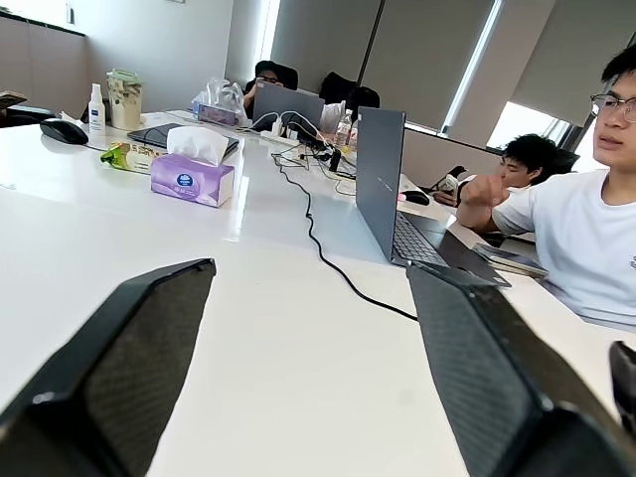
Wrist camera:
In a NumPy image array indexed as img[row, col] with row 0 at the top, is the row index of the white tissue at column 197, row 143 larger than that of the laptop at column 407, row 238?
no
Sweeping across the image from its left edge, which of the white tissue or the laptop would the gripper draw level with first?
the white tissue
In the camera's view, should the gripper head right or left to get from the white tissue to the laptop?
right
